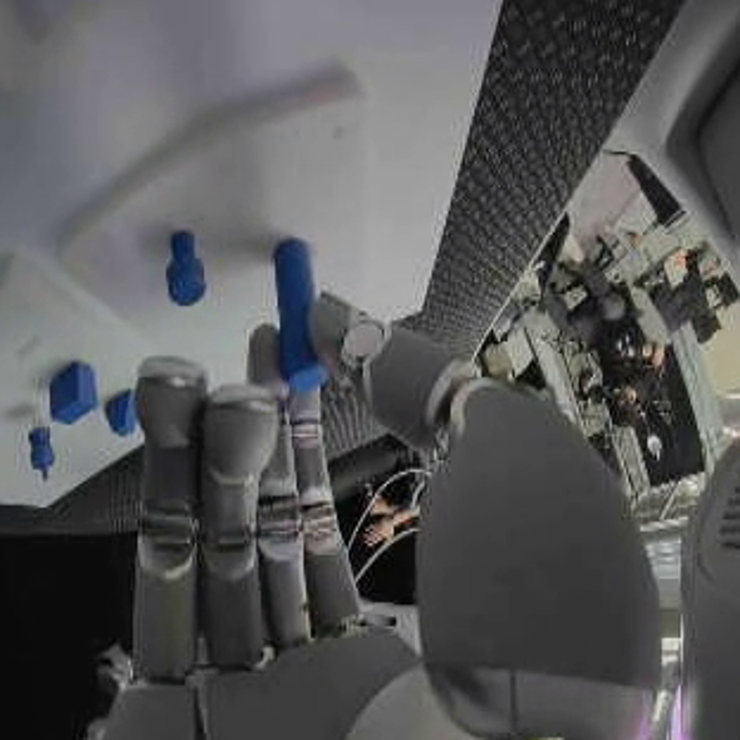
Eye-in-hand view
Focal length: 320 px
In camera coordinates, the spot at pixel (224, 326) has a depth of 0.163 m.
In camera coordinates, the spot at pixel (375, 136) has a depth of 0.114 m.
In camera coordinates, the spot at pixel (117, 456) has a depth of 0.220 m.
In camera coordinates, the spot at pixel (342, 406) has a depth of 0.379 m.
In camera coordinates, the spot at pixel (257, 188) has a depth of 0.110 m.
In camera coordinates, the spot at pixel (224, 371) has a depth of 0.198 m.
